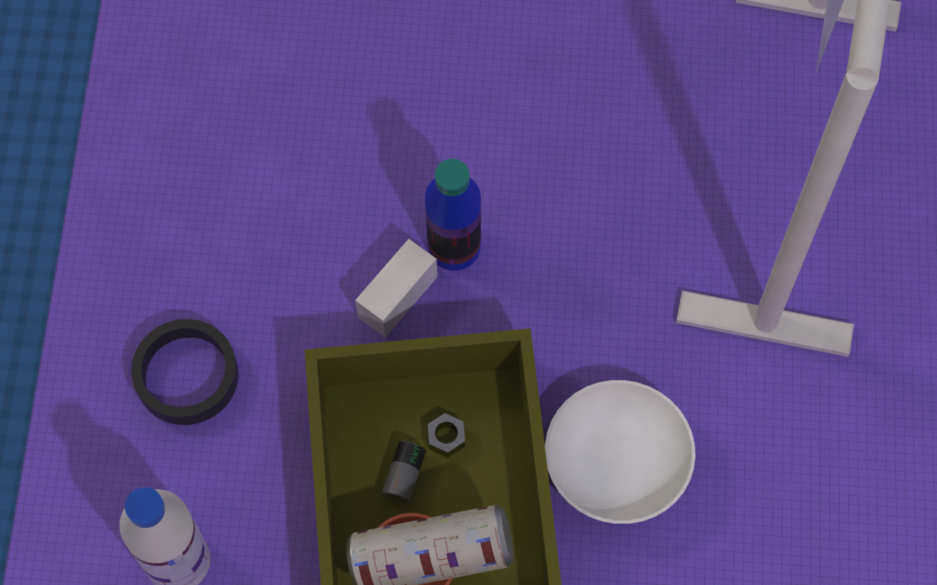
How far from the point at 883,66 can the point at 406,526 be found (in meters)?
0.674

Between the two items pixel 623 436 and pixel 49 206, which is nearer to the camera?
pixel 623 436

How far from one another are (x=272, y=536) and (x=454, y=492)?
16.5 cm

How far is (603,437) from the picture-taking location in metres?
1.666

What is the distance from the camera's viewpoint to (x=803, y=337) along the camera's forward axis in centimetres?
169.3

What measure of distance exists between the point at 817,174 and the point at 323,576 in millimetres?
527

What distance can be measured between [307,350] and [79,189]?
310 millimetres

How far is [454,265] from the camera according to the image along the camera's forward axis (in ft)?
5.645

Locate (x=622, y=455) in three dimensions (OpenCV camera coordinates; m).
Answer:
(0.138, 0.146, 1.660)

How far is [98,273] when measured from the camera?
5.689 feet

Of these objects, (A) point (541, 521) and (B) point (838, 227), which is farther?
(B) point (838, 227)

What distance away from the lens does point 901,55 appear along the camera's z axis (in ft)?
5.962

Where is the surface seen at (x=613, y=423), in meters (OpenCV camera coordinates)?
(0.131, 0.118, 1.671)

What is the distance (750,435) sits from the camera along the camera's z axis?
1.670m

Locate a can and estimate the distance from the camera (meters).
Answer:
[432,548], 1.532 meters

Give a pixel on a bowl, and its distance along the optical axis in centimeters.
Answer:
[620,452], 166.1 centimeters

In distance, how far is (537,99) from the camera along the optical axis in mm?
1801

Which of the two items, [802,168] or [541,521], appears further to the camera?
[802,168]

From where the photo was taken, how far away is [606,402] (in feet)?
5.462
